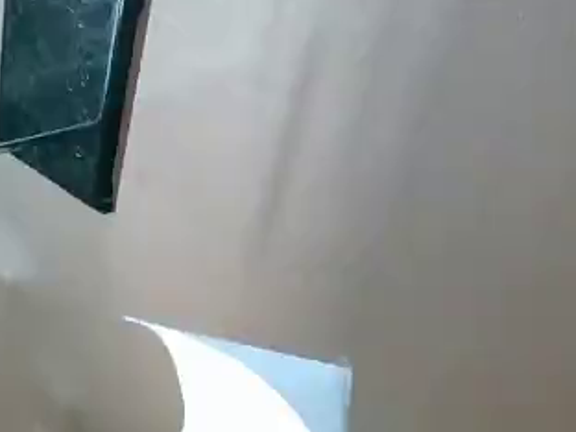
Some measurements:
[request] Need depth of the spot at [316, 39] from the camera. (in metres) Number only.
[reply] 0.488
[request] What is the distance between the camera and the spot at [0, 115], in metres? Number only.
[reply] 0.667
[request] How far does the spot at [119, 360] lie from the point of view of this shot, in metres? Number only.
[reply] 0.715
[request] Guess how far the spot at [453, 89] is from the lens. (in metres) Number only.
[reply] 0.444
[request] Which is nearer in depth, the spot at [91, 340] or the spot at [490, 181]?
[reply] spot at [490, 181]
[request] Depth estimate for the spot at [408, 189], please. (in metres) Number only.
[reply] 0.482
